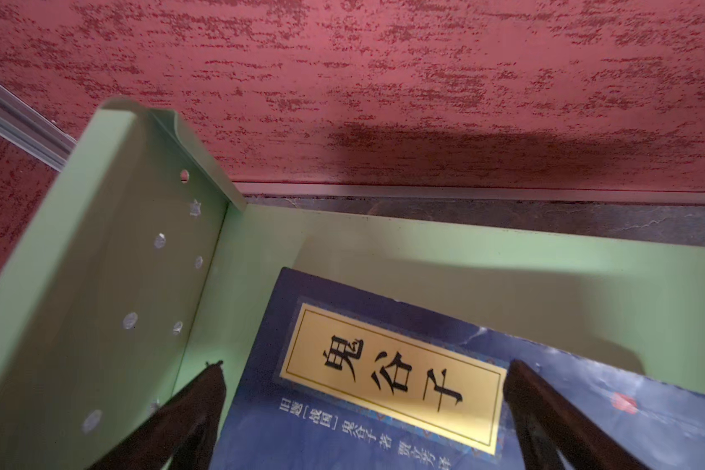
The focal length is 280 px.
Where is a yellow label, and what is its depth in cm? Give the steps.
Position in the image: (383, 371)
Edges: (290, 341), (500, 412)
Apparent size = sqrt((500 - 290)**2 + (412 - 341)**2) = 222 px
Real size ~ 8.8 cm
Depth = focal length * real size / apparent size = 280 * 8.8 / 222 = 11.1 cm
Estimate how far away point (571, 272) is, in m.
0.157
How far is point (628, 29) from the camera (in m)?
0.259
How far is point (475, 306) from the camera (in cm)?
15.0
